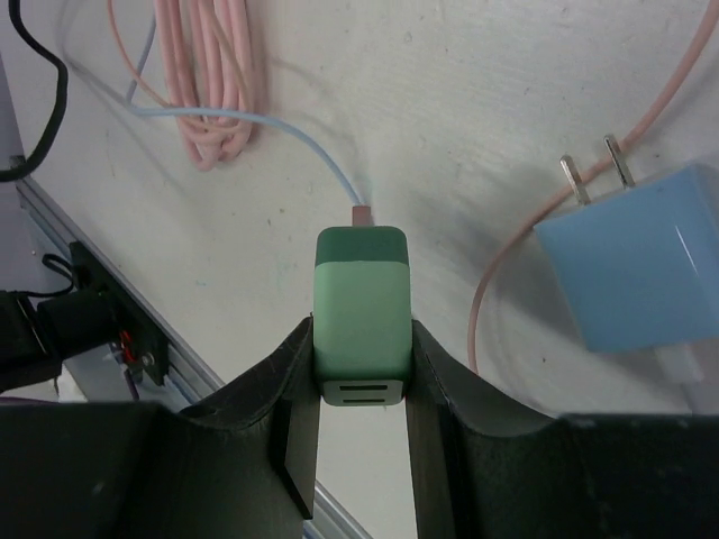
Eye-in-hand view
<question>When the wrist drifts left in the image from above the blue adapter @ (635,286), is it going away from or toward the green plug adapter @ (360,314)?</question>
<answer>Toward.</answer>
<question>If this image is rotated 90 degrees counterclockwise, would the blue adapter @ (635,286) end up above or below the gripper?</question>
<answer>Above.</answer>
